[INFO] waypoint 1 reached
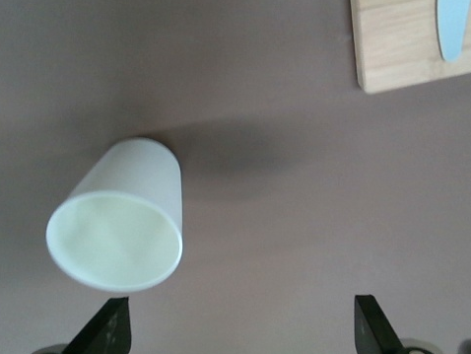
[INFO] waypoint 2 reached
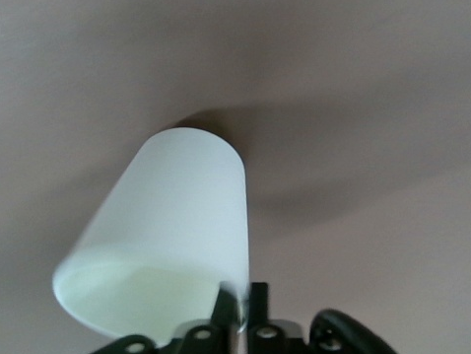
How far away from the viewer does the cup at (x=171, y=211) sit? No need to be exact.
About 15 centimeters
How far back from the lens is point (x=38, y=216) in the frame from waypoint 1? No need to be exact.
About 32 centimeters
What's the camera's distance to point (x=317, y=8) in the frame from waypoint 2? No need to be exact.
About 16 centimeters
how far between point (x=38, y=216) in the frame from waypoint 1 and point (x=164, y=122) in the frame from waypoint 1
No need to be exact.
About 13 centimeters
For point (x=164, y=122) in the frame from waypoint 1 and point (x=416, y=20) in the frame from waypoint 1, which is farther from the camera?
Point (x=164, y=122) in the frame from waypoint 1
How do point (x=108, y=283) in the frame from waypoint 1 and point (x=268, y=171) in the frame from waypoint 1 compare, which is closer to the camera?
Point (x=108, y=283) in the frame from waypoint 1
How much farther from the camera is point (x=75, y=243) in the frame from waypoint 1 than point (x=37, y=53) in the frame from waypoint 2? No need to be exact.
6 centimeters
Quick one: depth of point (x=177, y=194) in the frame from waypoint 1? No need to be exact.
About 25 centimeters
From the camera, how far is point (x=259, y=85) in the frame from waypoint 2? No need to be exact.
About 19 centimeters
